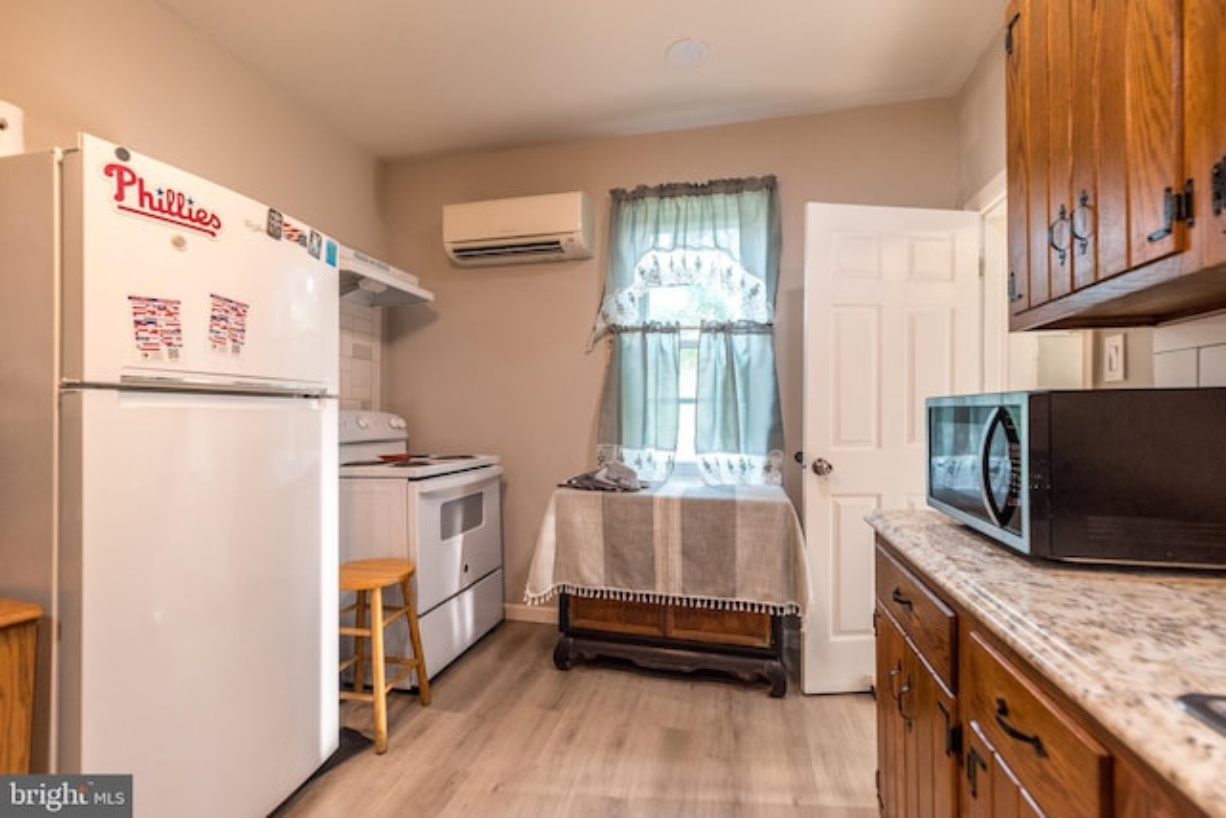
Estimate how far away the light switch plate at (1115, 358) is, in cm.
146.3
